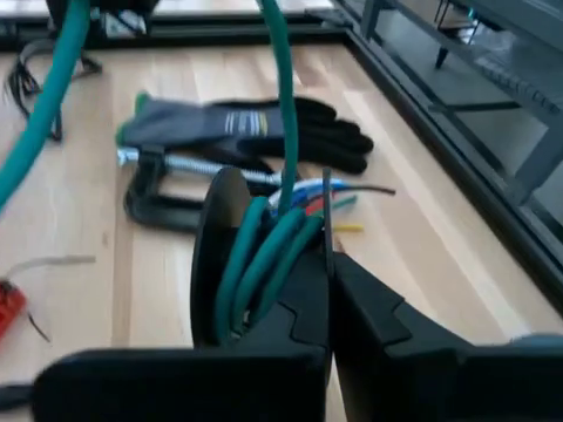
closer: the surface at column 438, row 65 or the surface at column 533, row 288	The surface at column 533, row 288
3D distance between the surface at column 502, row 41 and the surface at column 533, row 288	1502 mm
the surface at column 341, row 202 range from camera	334 mm
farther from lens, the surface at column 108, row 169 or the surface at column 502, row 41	The surface at column 502, row 41
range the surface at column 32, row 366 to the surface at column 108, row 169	178 mm
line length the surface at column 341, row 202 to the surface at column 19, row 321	253 mm
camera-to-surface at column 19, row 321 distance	244 mm
